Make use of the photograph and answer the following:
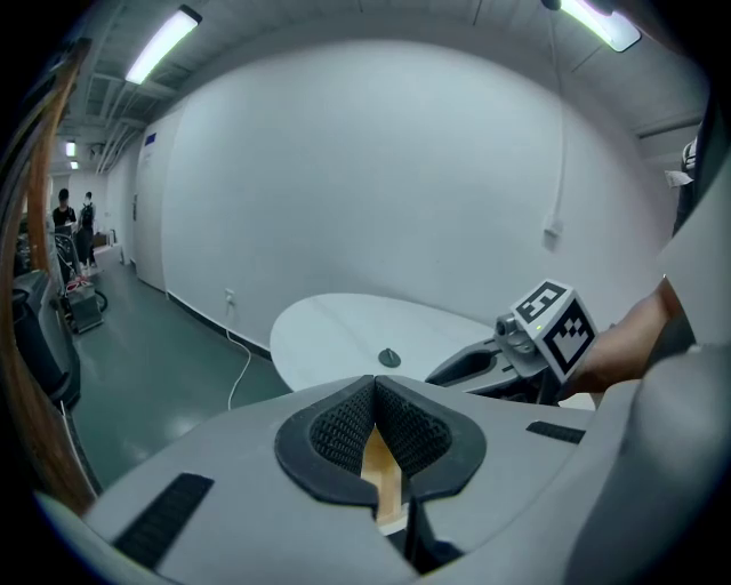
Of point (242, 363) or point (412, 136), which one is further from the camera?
point (242, 363)

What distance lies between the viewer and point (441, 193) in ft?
2.20

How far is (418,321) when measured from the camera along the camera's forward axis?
0.65m

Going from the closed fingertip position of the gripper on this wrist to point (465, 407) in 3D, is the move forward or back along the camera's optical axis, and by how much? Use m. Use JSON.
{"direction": "back", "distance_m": 0.049}

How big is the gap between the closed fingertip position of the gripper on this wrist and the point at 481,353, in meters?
0.16

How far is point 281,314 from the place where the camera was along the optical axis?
460mm

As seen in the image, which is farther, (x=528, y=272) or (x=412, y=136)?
(x=528, y=272)

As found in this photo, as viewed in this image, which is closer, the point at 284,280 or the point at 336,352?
the point at 336,352

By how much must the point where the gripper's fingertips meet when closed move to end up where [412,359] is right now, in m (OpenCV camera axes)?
(0.105, 0.129, 0.324)

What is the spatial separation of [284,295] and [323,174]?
68.3cm

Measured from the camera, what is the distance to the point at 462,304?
2.620 ft

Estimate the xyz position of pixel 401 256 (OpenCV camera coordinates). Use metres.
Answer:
(0.144, -0.159, 0.783)

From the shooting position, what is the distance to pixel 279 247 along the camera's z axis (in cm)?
86.6

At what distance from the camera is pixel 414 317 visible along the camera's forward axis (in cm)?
68.0

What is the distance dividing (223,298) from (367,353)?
1256 mm

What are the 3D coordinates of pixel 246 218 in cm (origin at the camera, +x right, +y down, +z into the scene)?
(-73.5, -42.8, 85.0)

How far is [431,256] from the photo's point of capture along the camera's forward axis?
760 mm

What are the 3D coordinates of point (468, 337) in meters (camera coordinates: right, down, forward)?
(0.392, 0.187, 0.622)

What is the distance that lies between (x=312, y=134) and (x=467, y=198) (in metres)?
0.81

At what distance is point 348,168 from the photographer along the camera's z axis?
69.8cm

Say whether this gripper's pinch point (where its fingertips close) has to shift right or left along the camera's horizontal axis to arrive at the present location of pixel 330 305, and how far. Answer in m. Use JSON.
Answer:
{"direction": "left", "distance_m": 0.147}

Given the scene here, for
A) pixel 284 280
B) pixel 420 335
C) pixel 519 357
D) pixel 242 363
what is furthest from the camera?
pixel 242 363

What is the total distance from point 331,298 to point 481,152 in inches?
36.33

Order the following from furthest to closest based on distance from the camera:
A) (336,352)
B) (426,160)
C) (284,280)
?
(284,280)
(426,160)
(336,352)

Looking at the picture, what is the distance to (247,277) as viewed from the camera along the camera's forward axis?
0.96 m

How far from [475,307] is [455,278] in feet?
0.64

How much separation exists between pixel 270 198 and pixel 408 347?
98.8cm
